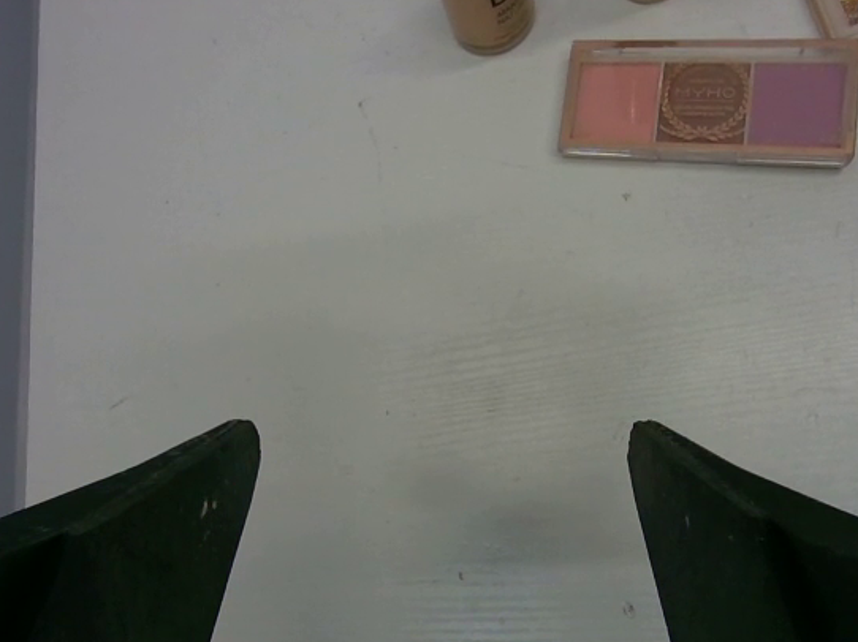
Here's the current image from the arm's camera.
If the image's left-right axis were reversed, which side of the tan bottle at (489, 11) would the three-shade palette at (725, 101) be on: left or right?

left

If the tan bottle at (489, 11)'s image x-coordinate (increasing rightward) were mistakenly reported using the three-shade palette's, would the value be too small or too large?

too large

